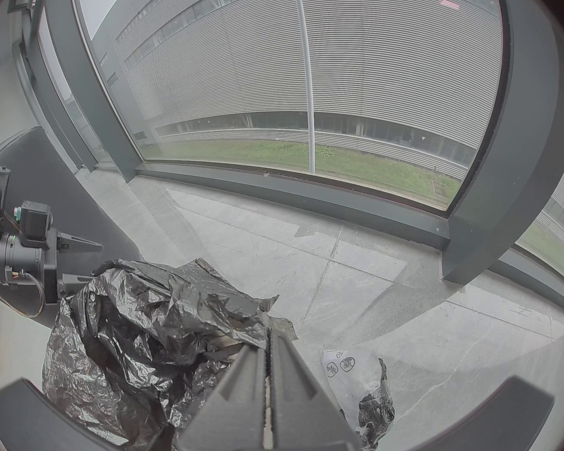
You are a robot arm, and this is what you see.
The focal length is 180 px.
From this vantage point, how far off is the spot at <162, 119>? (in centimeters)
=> 58.4 centimeters.
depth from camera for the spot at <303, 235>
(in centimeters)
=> 44.0 centimeters.
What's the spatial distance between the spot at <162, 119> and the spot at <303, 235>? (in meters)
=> 0.727 meters.
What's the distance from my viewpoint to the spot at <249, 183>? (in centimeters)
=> 53.9 centimeters.
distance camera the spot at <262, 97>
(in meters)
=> 0.402 meters.
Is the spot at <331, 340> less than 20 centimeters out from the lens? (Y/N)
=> N.
